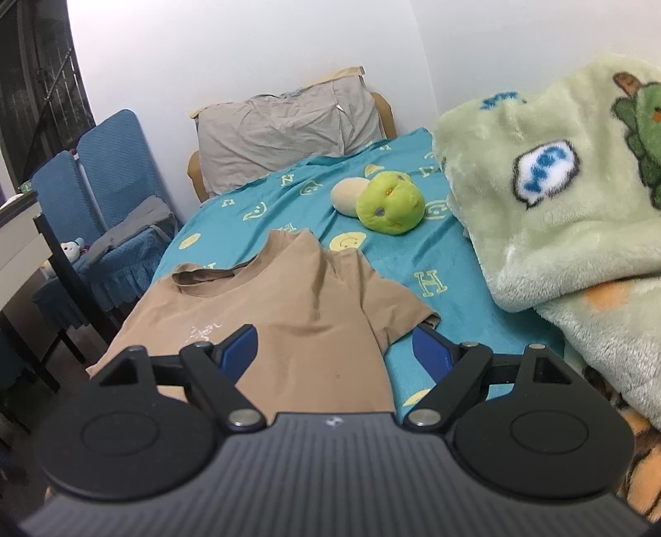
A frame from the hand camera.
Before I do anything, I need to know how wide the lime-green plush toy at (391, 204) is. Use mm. ~101 mm
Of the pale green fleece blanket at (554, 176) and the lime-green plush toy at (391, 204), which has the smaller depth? the pale green fleece blanket
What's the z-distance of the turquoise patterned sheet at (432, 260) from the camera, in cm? ~44.8 cm
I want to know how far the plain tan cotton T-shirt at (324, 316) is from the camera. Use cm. ~35.8 cm
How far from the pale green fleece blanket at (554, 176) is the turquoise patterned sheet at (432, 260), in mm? ~252 mm
